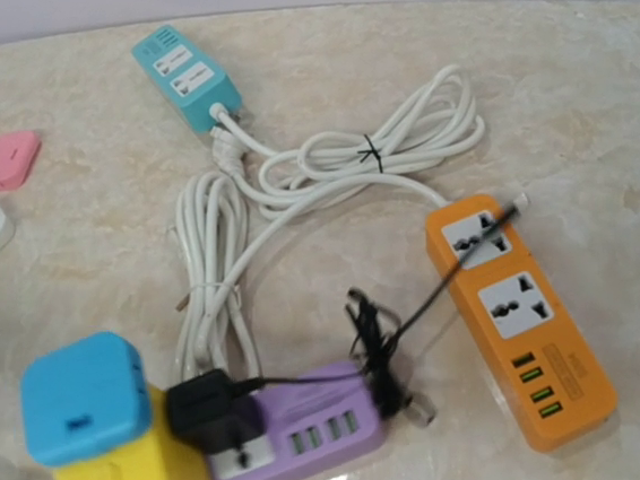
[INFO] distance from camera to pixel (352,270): 0.393 m
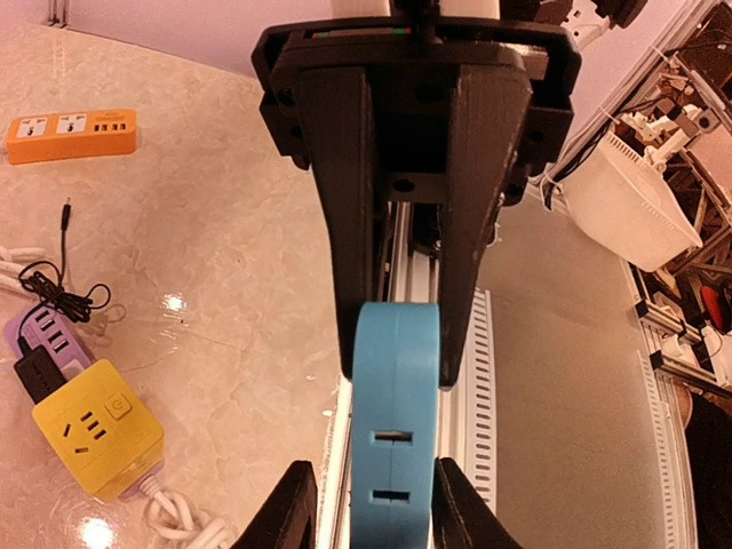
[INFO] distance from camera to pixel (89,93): 0.418 m
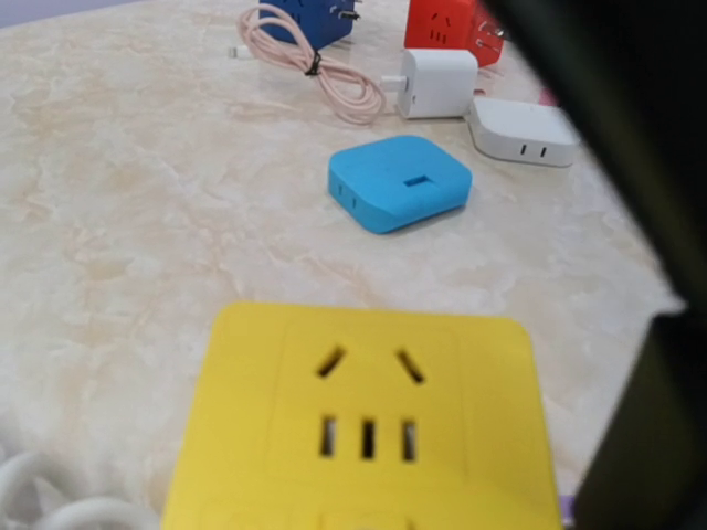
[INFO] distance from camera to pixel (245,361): 0.092 m
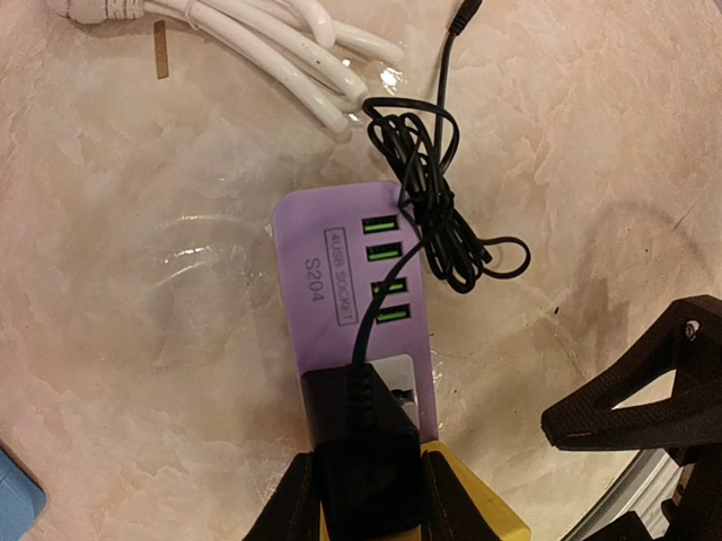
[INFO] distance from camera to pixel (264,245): 0.156 m
